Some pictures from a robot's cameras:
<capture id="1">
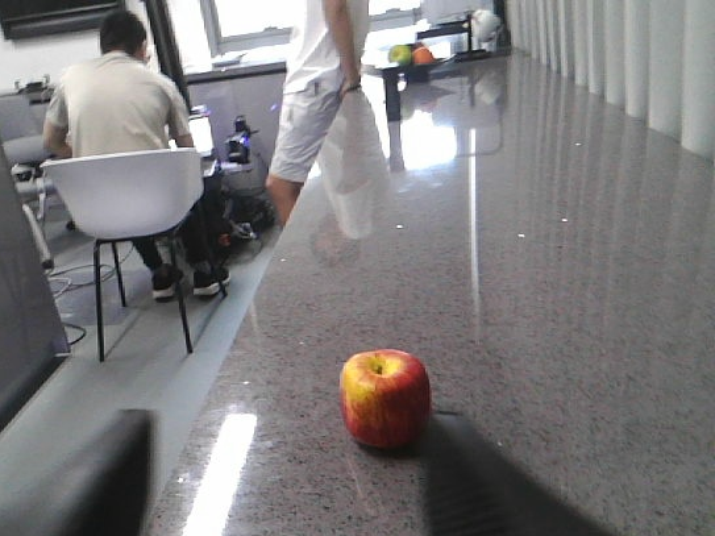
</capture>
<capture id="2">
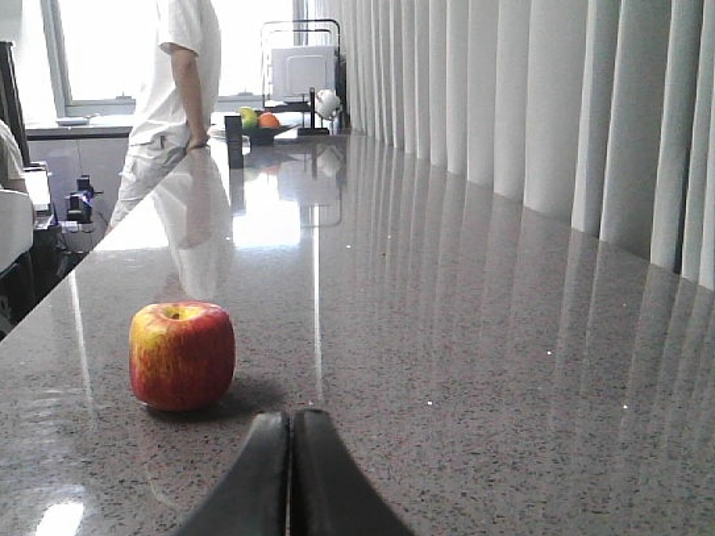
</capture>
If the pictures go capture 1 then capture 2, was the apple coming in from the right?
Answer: Yes.
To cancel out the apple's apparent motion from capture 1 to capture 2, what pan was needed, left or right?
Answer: Left.
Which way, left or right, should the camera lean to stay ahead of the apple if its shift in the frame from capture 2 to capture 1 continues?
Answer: Right.
